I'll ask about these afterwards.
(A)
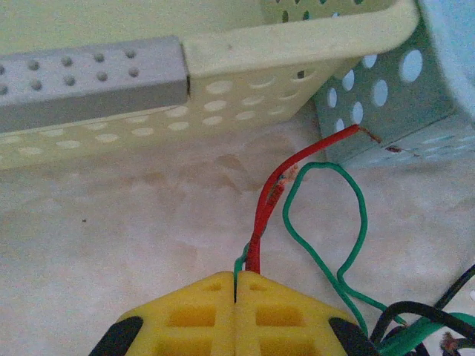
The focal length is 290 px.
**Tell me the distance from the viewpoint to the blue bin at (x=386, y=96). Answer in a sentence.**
It's about 9.6 cm away.

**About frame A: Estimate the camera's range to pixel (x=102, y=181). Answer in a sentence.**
It's roughly 13.5 cm from the lens.

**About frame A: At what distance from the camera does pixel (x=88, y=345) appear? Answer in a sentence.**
The depth is 12.0 cm.

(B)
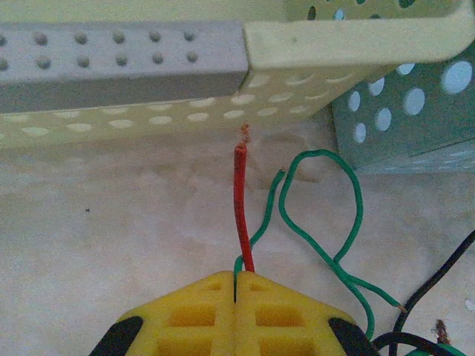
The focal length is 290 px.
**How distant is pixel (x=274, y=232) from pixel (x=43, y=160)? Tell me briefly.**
About 10.6 cm apart.

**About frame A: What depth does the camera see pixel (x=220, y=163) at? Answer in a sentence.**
It's roughly 14.4 cm from the lens.

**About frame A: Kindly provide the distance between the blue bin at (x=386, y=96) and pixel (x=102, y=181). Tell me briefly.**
approx 12.2 cm

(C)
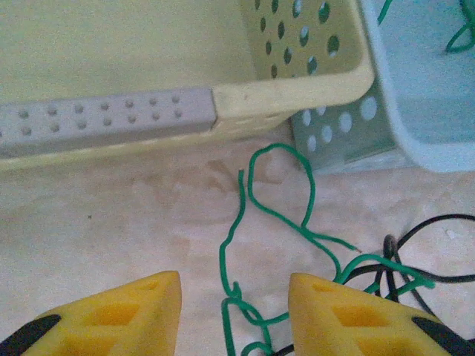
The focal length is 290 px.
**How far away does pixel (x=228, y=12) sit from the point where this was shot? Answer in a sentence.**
It's about 18.7 cm away.

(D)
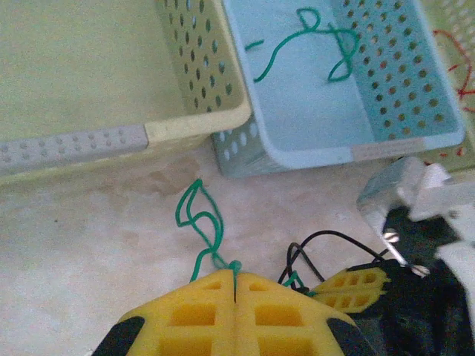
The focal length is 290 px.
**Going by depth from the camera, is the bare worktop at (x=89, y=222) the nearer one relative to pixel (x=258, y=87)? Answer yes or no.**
Yes.

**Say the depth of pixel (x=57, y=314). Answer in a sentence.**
It's about 17.4 cm away.

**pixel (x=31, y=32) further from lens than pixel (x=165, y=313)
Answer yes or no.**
Yes.

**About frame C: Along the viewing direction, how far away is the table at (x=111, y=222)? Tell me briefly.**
Depth: 14.9 cm.

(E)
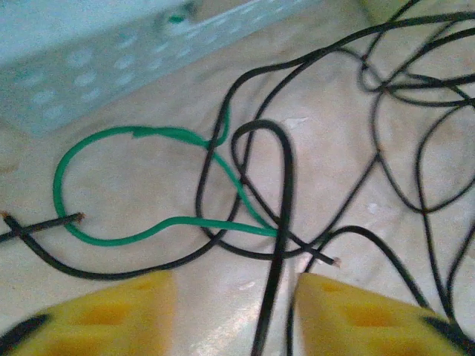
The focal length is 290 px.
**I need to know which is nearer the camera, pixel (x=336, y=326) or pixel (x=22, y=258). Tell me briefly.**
Looks like pixel (x=336, y=326).

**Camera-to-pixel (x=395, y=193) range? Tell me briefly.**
Somewhere near 18.6 cm.

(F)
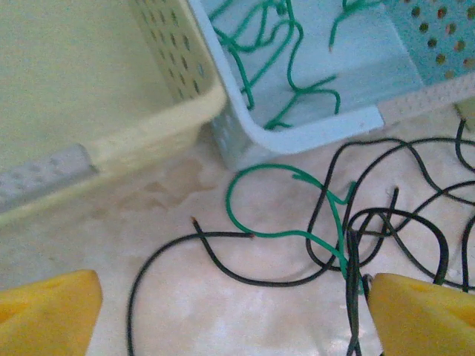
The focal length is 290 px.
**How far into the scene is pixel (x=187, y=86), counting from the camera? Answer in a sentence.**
Its depth is about 16.5 cm.

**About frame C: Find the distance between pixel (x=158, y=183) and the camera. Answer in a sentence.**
I'd estimate 15.9 cm.

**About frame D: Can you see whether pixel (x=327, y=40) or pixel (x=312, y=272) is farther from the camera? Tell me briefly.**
Looks like pixel (x=327, y=40).

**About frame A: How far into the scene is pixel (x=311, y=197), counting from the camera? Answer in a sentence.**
Pixel (x=311, y=197) sits about 14.6 cm away.

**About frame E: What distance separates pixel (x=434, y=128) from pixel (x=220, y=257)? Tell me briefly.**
Roughly 17.4 cm in a straight line.

